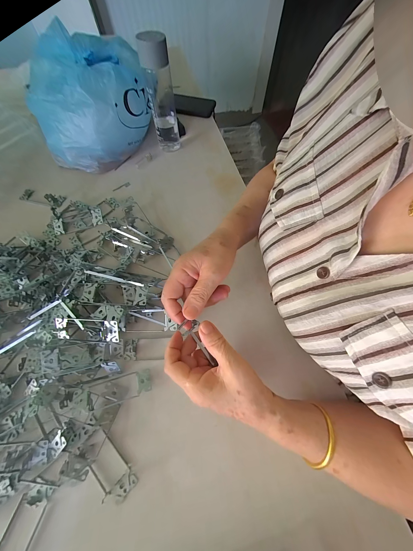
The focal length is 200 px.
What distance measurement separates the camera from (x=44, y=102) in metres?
0.419

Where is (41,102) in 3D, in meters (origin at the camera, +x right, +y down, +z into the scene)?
(-0.342, -0.359, 0.419)

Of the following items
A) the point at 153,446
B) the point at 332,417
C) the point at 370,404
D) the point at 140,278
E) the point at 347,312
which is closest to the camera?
the point at 347,312

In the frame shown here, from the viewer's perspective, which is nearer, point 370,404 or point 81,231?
point 370,404

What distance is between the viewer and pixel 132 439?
0.945 ft

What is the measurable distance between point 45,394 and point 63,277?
0.632 ft

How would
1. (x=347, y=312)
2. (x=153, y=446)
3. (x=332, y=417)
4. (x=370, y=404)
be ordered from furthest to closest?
1. (x=153, y=446)
2. (x=332, y=417)
3. (x=370, y=404)
4. (x=347, y=312)

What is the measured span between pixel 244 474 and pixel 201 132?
73.9 centimetres

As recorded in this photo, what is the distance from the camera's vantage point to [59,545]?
0.244 metres

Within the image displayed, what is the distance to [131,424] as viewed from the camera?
295 mm

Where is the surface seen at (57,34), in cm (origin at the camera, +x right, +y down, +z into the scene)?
(-33.4, -53.8, 45.2)

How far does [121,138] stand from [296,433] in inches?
24.81

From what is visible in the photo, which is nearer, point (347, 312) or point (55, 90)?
point (347, 312)

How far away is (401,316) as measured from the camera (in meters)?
0.159

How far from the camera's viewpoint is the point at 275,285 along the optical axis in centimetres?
26.3

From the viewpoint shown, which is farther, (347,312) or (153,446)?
(153,446)

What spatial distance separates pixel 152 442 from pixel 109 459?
0.195ft

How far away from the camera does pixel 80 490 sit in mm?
263

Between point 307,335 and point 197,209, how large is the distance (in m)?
0.342

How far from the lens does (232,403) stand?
223mm

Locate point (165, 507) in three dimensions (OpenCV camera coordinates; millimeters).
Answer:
(-51, 291, 253)

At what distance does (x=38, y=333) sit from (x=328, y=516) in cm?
47.4

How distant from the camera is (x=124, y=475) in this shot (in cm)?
26.9
